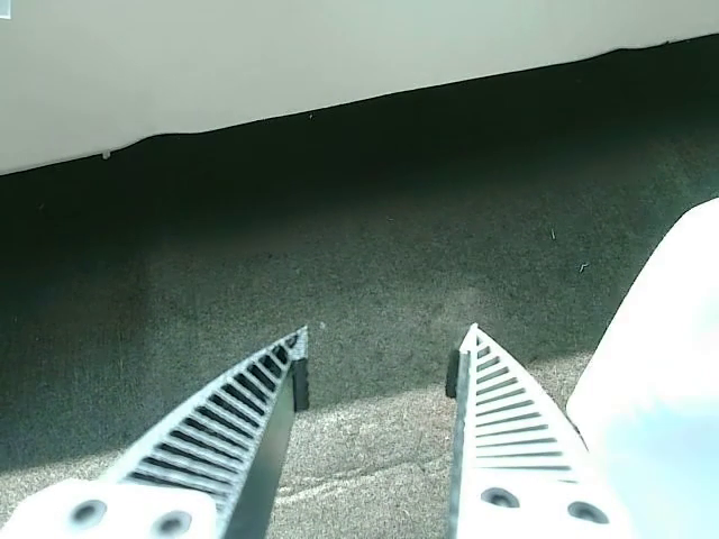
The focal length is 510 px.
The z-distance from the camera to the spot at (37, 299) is 43.3 centimeters.
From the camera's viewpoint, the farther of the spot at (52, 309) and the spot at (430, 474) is the spot at (52, 309).
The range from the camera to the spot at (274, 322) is 38.6 centimeters.
